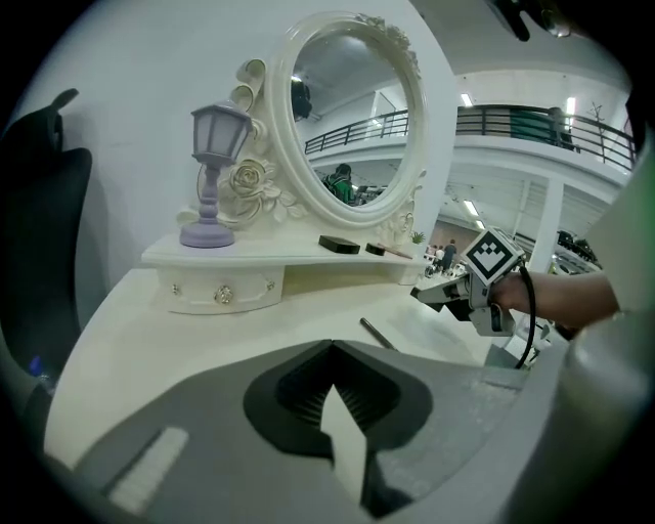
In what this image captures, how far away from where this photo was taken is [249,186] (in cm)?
22.8

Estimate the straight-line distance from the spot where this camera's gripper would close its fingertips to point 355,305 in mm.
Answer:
199

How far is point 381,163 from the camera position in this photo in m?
3.23

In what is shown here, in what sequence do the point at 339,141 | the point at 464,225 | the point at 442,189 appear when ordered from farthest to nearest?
the point at 339,141 > the point at 464,225 > the point at 442,189

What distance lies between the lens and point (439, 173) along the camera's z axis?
1.926 feet

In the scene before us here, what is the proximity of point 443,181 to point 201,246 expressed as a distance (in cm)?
99.9

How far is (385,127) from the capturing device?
302.6cm

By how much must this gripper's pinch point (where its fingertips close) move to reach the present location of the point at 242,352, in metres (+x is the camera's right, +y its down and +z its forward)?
(-0.105, 0.046, 0.036)

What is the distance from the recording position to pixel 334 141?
4.08 m

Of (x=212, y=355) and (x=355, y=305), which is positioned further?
(x=355, y=305)

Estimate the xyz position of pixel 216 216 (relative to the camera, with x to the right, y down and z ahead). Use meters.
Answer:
(-0.152, -0.064, 0.178)

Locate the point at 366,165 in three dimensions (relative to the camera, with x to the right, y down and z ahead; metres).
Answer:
(0.974, -2.523, 3.515)

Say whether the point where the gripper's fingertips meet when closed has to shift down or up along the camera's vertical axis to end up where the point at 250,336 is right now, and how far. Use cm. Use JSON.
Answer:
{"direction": "down", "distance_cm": 3.7}

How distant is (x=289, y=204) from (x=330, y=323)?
24.0 cm

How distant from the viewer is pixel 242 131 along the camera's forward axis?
5.34 inches

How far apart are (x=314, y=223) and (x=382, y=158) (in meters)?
3.70

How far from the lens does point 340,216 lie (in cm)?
36.1

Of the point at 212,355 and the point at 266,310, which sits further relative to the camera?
the point at 266,310

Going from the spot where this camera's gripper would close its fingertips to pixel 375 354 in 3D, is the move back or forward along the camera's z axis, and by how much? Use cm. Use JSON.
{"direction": "back", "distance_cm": 2.7}

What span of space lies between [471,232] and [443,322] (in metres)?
4.80

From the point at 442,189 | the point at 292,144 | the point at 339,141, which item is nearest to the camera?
the point at 292,144

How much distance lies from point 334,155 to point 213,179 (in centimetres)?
503.2

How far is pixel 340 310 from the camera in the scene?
27.2 centimetres

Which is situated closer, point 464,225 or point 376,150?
point 376,150

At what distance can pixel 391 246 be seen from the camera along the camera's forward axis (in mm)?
540

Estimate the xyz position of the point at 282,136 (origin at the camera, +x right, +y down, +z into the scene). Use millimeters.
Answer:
(-81, -226, 223)

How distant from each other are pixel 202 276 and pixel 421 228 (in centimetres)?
76.8
